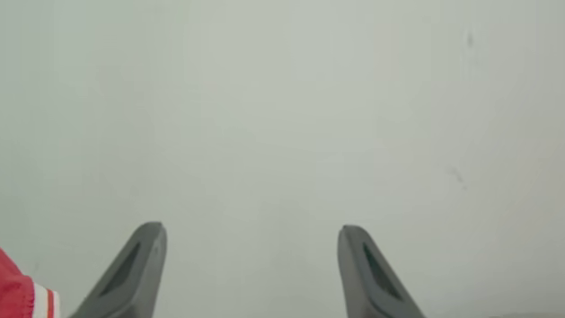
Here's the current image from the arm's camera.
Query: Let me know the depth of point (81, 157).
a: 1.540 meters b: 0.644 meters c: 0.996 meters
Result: b
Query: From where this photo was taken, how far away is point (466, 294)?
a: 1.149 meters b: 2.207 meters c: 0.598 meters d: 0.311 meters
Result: c
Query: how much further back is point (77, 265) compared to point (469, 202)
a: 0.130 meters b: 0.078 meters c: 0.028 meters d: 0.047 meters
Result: a
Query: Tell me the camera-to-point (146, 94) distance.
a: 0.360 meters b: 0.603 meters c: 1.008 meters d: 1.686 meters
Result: b
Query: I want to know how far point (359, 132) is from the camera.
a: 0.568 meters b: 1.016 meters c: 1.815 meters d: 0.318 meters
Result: a
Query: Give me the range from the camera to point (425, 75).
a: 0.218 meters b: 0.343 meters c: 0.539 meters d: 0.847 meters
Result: c
